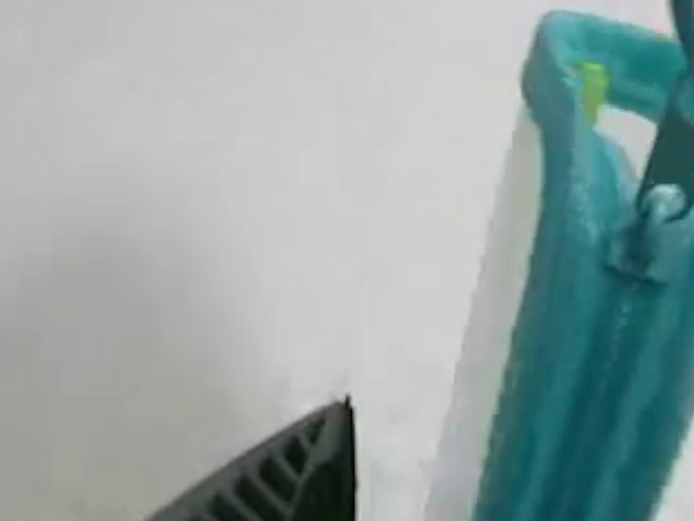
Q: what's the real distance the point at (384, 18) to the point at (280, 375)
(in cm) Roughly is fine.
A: ~18 cm.
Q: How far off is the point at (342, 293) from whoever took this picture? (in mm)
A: ~375 mm.
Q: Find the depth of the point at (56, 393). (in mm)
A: ~351 mm.
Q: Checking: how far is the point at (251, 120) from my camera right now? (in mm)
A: ~419 mm.
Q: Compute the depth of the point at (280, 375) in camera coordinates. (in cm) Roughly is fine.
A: ~36 cm.
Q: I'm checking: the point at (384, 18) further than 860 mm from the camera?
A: Nope.
